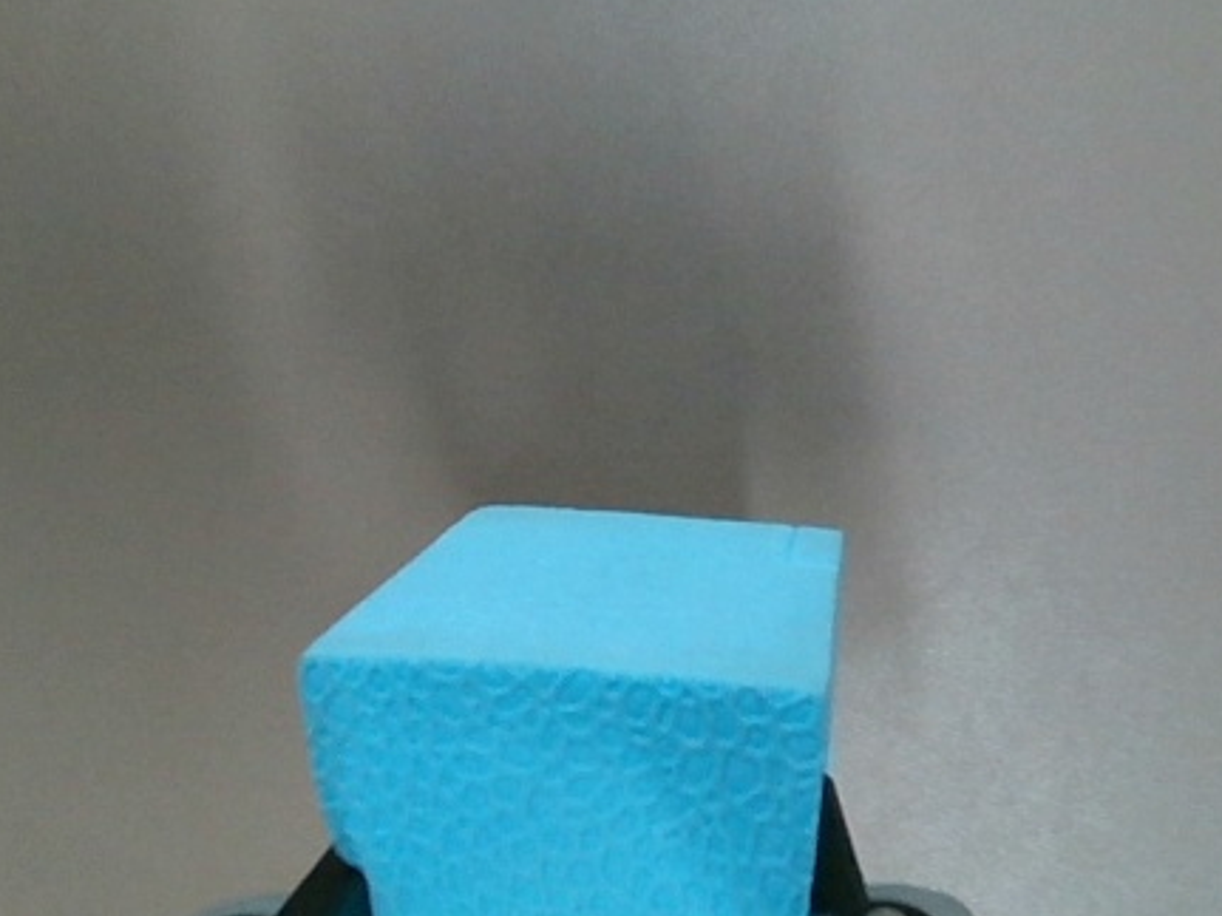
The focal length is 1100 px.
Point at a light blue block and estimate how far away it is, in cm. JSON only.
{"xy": [565, 718], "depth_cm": 12.0}
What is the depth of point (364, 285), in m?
0.273
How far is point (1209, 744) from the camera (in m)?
0.249
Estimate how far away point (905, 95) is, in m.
0.261
